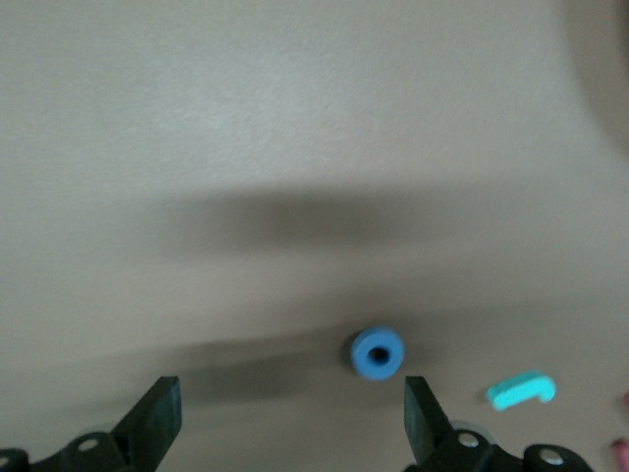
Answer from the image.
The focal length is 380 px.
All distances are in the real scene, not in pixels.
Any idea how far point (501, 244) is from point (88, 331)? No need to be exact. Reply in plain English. The distance of point (501, 244) from point (88, 331) is about 206 millimeters.
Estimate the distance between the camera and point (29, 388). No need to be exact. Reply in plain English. Point (29, 388) lies at roughly 183 millimeters from the camera.
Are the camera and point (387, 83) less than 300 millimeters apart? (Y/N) Y
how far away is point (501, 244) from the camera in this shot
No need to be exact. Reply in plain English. Relative to the camera, point (501, 244) sits at a depth of 190 millimeters.
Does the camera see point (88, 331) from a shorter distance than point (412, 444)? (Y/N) N
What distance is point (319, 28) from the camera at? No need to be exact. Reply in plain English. The camera sees point (319, 28) at a depth of 165 millimeters.
